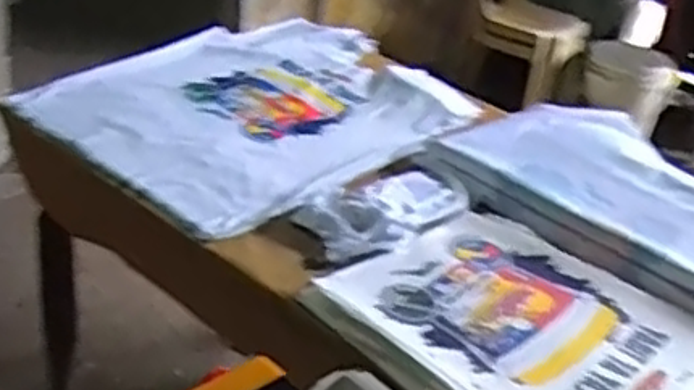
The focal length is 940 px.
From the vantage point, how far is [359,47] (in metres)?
1.883

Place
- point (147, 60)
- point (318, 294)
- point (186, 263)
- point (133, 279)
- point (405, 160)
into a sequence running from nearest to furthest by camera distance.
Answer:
point (318, 294), point (186, 263), point (405, 160), point (147, 60), point (133, 279)

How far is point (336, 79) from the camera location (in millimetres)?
1746

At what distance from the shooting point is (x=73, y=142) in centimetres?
142.8

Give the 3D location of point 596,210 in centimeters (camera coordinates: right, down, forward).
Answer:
(36.4, 2.0, 143.2)

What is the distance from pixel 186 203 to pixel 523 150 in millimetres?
562

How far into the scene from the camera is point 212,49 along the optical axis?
1778 millimetres

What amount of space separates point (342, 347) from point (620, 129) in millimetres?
782

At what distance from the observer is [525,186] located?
57.44 inches

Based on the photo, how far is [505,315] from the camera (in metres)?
1.195

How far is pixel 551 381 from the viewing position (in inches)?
43.12

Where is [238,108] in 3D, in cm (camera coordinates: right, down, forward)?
(-18.3, -14.5, 156.6)

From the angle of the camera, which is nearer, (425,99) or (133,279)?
(425,99)

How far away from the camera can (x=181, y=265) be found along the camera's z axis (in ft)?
4.264

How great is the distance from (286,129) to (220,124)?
0.112 metres

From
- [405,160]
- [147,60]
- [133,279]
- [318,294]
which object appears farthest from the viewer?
[133,279]

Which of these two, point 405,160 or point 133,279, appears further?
point 133,279

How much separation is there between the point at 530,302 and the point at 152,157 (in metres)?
0.596

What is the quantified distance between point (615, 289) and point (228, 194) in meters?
0.540

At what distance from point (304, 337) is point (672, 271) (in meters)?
0.521

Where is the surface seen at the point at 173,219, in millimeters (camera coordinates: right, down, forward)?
(-240, 35, 1290)

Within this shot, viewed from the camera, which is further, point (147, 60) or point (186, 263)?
point (147, 60)

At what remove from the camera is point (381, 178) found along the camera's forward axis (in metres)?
1.410
